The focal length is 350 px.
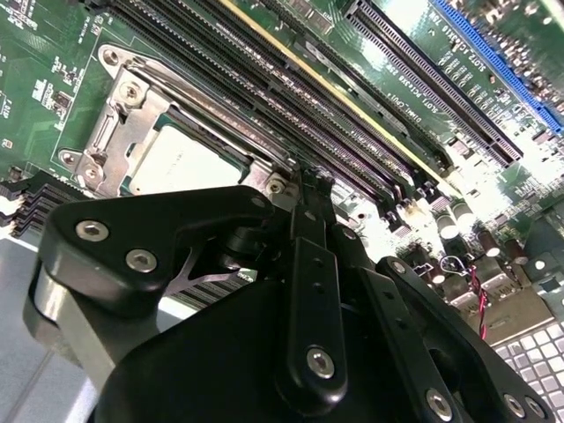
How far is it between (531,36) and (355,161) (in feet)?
0.271

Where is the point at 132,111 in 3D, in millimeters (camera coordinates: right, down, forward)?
(-58, -38, 137)

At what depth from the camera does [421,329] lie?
4.03 inches

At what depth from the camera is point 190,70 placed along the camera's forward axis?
0.130 meters

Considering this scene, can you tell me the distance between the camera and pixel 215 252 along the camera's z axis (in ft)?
0.368

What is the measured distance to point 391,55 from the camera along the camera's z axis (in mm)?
117

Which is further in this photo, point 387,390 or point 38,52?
point 38,52

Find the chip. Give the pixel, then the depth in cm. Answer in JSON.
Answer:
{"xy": [181, 162], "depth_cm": 14.9}

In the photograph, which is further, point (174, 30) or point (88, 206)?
point (174, 30)

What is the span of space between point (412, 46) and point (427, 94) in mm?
18

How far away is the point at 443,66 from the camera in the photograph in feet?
0.413

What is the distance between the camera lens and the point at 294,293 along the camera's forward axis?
0.079m

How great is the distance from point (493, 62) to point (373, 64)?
1.54 inches

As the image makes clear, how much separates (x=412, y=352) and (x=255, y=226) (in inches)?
2.28

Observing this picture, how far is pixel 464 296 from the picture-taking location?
0.589 feet

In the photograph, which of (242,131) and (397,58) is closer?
(397,58)

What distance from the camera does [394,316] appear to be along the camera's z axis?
0.084 m

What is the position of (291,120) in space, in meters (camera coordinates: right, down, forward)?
(0.004, -0.035, 0.140)
